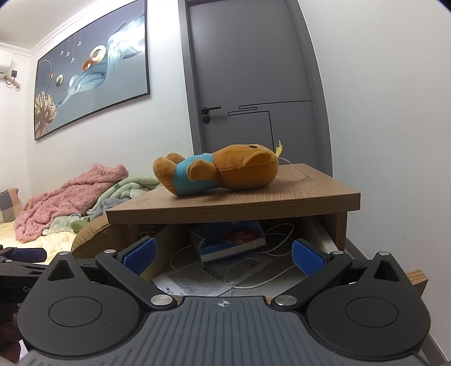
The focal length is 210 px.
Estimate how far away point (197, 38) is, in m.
1.295
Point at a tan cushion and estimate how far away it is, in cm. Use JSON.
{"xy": [97, 236], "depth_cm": 32.0}
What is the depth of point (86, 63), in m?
1.324
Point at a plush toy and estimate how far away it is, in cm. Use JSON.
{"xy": [237, 167], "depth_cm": 30.3}
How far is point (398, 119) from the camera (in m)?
0.536
